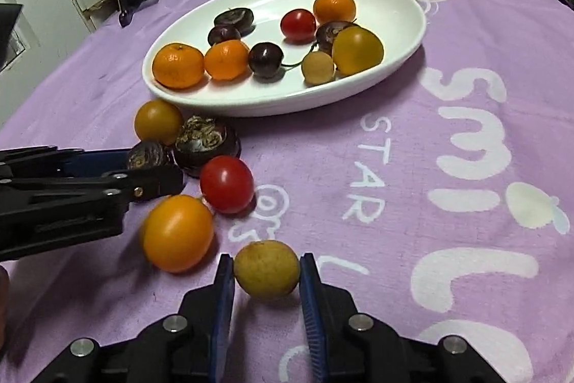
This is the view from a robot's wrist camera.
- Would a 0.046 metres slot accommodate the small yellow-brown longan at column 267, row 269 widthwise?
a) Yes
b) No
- a
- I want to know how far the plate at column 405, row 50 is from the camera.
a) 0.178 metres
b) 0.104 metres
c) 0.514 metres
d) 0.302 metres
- a
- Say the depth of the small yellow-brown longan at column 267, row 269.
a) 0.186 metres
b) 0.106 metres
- b
